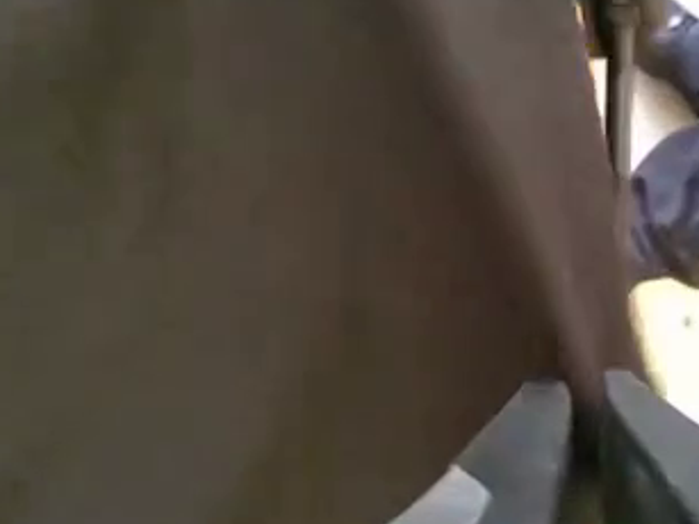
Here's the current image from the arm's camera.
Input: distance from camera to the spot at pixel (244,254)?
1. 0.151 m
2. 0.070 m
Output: 1. 0.151 m
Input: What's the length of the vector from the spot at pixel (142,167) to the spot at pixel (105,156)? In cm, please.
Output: 0.7 cm
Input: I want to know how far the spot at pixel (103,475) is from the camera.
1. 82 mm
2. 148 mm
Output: 2. 148 mm
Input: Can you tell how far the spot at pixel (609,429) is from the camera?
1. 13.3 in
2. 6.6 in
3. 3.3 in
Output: 3. 3.3 in
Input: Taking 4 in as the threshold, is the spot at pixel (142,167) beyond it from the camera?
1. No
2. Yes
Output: 2. Yes
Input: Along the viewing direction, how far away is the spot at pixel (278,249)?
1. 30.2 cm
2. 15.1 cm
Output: 2. 15.1 cm
